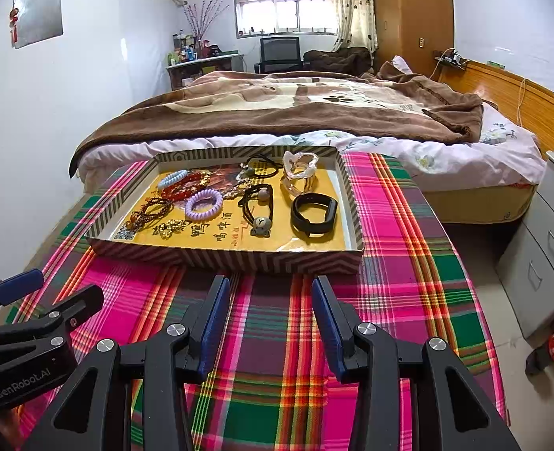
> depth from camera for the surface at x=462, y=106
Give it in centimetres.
80.4 cm
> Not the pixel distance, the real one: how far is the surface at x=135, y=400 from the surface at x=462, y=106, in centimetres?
139.4 cm
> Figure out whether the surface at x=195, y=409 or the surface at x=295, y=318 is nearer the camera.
the surface at x=195, y=409
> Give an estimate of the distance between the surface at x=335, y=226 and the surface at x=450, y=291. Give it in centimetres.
15.3 cm
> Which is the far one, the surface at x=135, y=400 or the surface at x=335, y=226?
the surface at x=335, y=226
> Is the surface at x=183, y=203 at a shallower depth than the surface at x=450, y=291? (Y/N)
N
